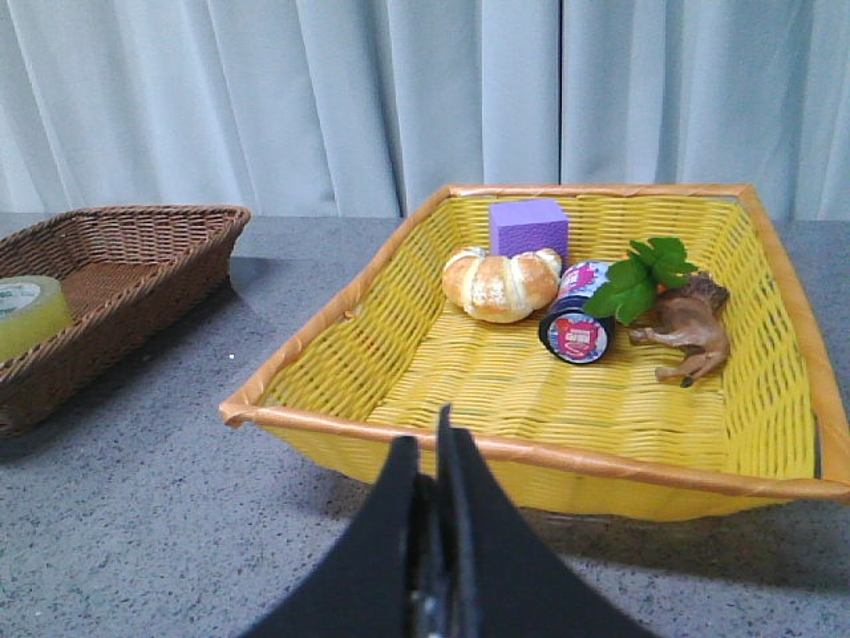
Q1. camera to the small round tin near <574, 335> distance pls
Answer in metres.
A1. 0.452

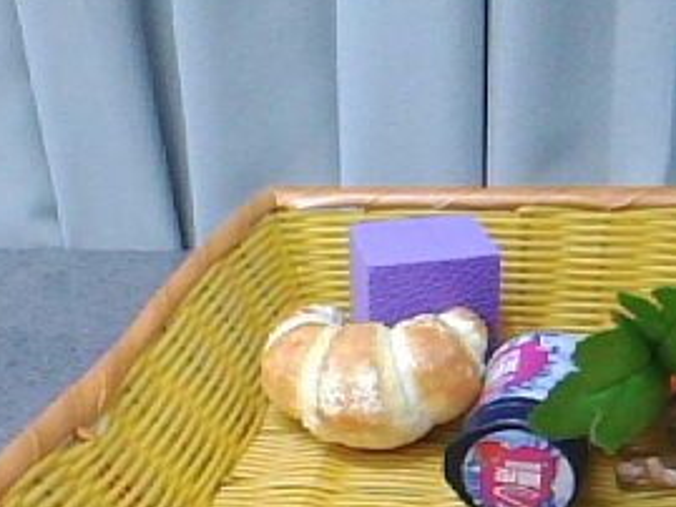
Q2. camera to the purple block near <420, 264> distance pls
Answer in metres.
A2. 0.532

